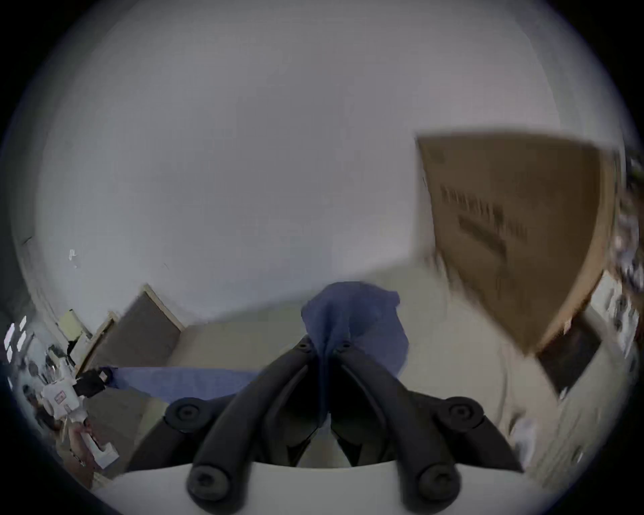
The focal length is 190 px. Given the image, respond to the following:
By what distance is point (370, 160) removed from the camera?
22.89 inches

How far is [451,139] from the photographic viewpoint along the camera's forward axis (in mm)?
358

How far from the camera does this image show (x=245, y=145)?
538 millimetres

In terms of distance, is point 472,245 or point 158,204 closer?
point 472,245

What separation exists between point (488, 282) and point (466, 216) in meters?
0.20

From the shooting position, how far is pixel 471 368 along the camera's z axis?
0.29 meters

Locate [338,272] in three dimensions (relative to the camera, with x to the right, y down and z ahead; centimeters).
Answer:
(7.1, 6.3, 80.6)

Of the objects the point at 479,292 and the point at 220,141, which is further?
the point at 220,141

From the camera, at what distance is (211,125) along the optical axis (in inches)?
19.16

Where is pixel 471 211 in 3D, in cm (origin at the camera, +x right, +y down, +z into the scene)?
(40.7, -12.7, 40.4)

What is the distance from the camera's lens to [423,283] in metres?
0.59

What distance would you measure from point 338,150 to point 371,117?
0.17 m

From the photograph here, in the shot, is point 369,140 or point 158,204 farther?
point 158,204

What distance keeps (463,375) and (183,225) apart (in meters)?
1.06

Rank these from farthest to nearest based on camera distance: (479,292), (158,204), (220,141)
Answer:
1. (158,204)
2. (220,141)
3. (479,292)

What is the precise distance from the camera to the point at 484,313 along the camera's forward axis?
386 mm

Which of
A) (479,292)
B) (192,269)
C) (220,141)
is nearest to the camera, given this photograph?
(479,292)

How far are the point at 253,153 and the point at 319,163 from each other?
22.9 centimetres

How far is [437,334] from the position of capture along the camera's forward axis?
0.41 metres

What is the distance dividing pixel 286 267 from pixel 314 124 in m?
0.55

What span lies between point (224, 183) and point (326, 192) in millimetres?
372

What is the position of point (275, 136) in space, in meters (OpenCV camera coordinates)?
(-0.153, -0.397, 0.531)

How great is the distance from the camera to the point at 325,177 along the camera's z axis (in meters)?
0.61
